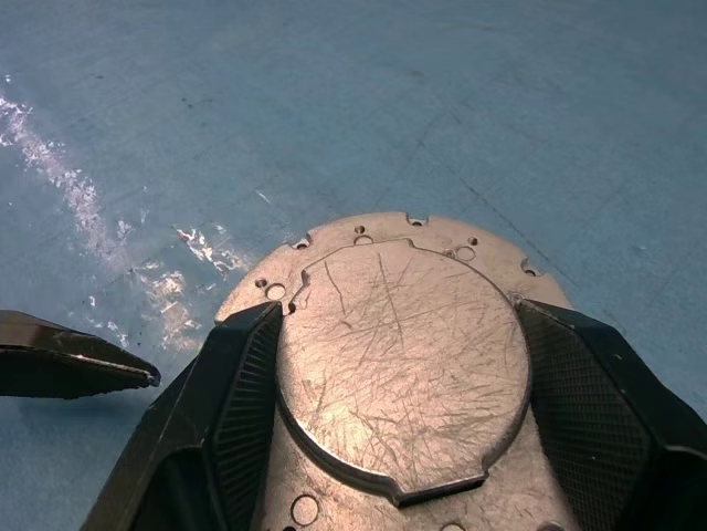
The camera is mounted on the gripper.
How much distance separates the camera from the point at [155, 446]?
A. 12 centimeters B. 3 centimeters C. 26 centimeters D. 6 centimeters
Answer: D.
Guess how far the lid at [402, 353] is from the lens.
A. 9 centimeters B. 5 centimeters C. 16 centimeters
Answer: A.
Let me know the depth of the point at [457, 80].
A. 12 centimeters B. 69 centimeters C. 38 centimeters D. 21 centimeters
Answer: D.
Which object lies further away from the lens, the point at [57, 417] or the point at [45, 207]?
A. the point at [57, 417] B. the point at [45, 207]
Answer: B.
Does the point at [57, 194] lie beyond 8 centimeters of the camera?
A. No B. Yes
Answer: B.
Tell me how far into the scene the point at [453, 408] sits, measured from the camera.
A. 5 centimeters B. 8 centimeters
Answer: B.
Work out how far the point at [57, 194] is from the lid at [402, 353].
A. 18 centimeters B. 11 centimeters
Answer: A.
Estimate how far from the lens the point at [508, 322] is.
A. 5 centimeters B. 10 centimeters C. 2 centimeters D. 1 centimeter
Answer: B.
